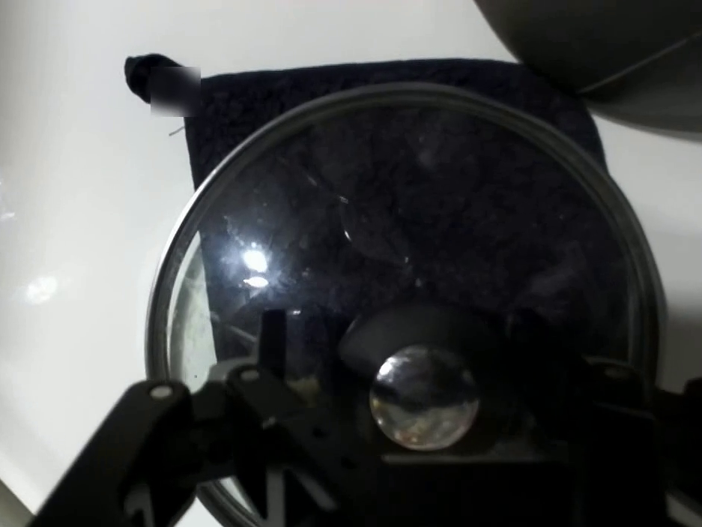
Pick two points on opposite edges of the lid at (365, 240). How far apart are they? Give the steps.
Real size: about 16.9 cm
Endpoints: (164, 255), (637, 222)
Apparent size = sqrt((637 - 164)^2 + (255 - 222)^2) = 474 px
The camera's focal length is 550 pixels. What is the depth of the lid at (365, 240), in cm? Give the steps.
Depth = focal length * real size / apparent size = 550 * 16.9 / 474 = 19.6 cm
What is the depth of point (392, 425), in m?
0.147
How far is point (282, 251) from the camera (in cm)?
19.3
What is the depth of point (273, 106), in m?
0.197
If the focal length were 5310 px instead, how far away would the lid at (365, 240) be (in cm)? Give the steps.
Depth = focal length * real size / apparent size = 5310 * 16.9 / 474 = 189.3 cm
